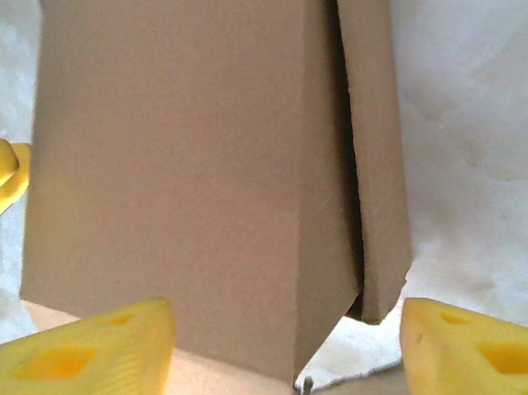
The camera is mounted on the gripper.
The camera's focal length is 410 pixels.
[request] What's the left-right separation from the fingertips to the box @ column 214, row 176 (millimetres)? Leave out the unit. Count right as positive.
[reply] -21
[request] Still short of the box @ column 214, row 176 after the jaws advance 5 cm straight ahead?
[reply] no
